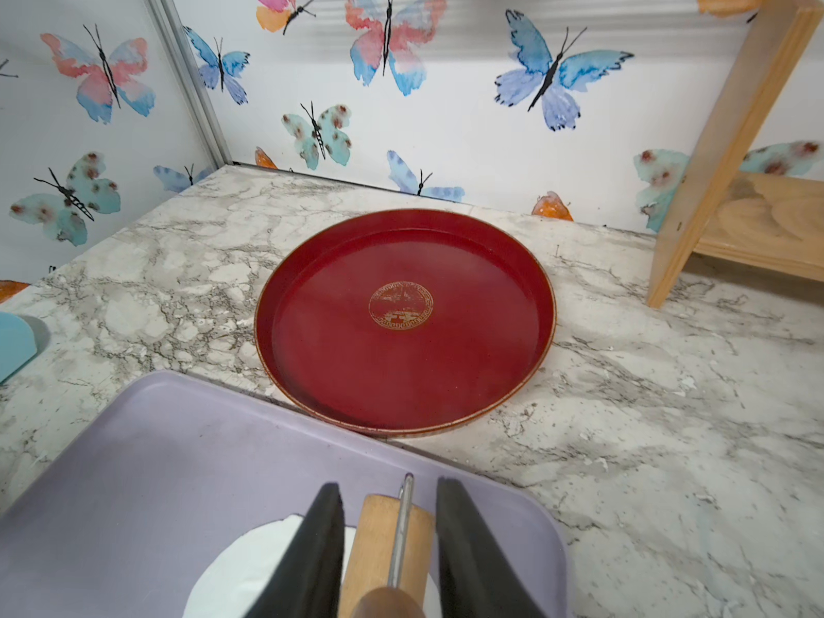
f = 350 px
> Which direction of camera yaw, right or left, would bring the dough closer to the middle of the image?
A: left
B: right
A: left
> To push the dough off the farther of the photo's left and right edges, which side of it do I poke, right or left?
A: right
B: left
B: left
